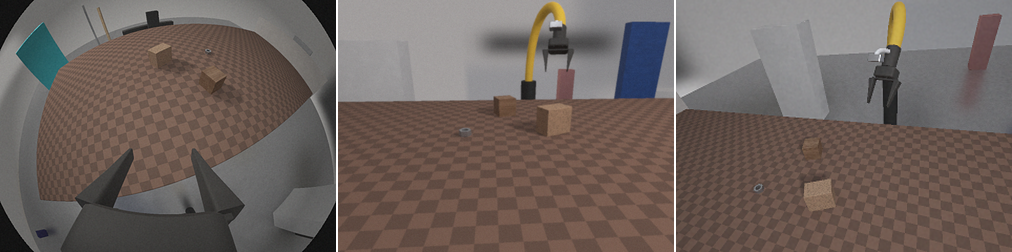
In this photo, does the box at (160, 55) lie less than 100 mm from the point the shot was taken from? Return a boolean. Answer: False
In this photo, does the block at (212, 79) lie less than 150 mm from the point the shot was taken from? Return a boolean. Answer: False
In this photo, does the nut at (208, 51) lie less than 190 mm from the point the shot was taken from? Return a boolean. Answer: False
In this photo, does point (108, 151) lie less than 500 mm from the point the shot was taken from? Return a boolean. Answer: True
